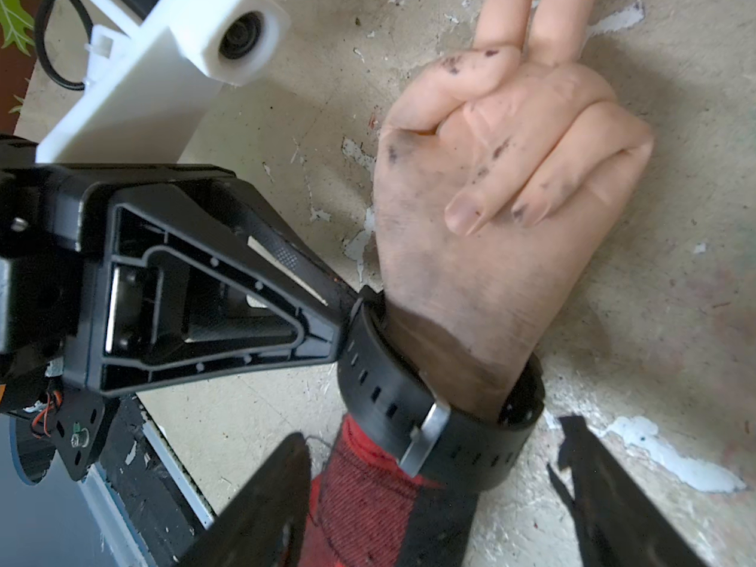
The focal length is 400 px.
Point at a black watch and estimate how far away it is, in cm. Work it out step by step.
Pixel: (451, 448)
Endpoints: (338, 360), (526, 440)
Size in pixels = √((526 − 338)² + (440 − 360)²) = 204 px
Actual size ≈ 6.2 cm
Depth = focal length × actual size ÷ size in pixels = 400 × 6.2 ÷ 204 = 12.2 cm
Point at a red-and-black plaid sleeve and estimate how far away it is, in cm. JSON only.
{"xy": [387, 526], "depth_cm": 12.0}
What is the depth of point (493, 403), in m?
0.13
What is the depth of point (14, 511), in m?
0.36
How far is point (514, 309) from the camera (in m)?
0.12
